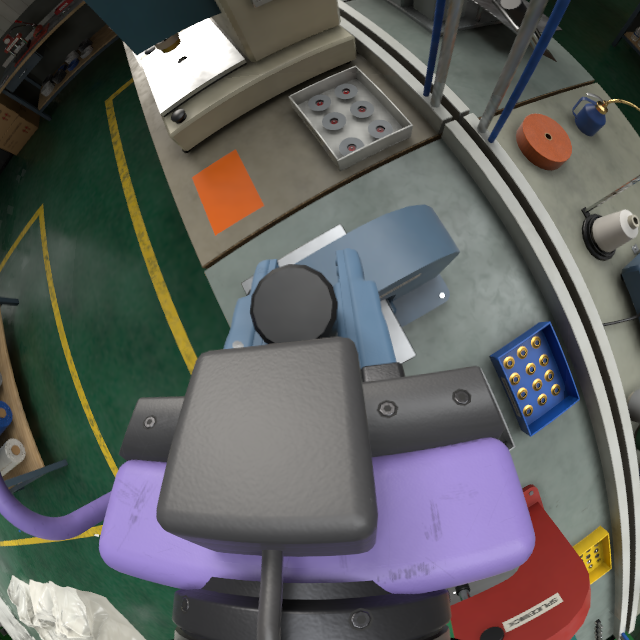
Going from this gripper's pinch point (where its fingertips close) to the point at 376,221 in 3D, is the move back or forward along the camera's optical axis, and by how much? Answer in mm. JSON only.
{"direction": "forward", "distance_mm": 167}

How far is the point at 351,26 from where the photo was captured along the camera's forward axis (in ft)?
2.062

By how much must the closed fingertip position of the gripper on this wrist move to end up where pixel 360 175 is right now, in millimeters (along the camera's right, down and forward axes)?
(100, -319, 530)

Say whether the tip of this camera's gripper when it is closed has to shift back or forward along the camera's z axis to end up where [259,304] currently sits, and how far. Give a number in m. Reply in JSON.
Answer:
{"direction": "back", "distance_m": 0.070}

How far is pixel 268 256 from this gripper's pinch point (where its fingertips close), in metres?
0.564

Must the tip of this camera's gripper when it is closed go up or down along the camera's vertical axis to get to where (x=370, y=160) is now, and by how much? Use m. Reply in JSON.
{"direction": "up", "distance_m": 0.351}

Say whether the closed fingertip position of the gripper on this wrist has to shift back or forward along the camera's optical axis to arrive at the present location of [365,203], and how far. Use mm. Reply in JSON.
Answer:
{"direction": "forward", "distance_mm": 508}

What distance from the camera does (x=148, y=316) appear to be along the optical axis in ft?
5.397

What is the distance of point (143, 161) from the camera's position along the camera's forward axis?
5.637 ft

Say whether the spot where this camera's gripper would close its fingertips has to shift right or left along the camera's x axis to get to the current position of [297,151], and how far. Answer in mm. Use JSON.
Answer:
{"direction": "left", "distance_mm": 50}

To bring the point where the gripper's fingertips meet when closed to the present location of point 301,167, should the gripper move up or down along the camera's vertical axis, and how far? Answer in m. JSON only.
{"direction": "up", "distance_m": 0.342}

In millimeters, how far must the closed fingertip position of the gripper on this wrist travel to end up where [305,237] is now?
552

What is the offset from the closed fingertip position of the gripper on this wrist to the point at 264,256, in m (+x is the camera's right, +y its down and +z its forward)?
(-0.121, -0.123, 0.541)

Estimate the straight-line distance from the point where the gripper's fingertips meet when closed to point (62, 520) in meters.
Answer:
0.439

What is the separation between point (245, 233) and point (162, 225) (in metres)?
1.266

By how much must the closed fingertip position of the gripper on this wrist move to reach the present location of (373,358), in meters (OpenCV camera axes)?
(0.020, 0.032, -0.065)

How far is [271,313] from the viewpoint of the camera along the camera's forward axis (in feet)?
0.285

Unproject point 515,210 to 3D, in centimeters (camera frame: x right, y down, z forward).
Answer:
(41.3, -23.2, 55.2)

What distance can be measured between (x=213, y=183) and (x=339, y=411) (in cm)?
82.3

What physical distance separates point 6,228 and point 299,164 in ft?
11.785
